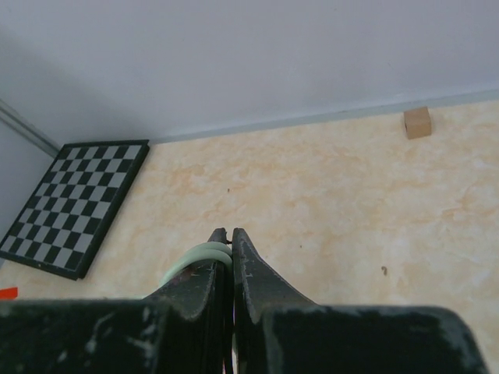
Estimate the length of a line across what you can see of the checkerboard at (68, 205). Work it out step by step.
Real size: about 30.9 cm
Opposite edges: (38, 267), (101, 142)
Size in the image = sqrt((101 - 38)^2 + (267 - 142)^2) = 140 px
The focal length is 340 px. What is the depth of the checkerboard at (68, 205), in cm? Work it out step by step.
Depth = focal length * real size / size in the image = 340 * 30.9 / 140 = 75.0 cm
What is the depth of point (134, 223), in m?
0.637
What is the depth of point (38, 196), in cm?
80.2
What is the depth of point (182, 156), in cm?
68.3
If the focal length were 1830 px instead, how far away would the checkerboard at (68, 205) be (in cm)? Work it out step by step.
Depth = focal length * real size / size in the image = 1830 * 30.9 / 140 = 403.9 cm
